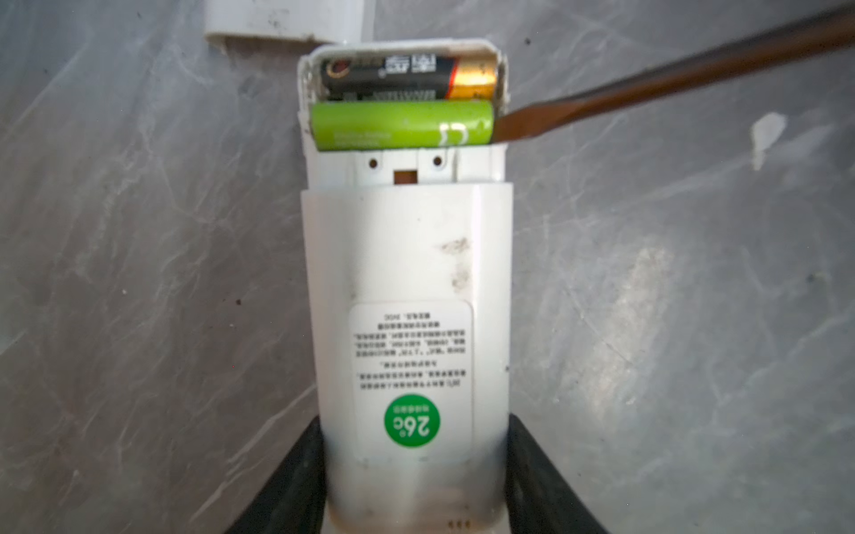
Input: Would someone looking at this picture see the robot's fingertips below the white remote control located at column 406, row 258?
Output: Yes.
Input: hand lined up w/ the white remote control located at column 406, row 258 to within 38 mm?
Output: No.
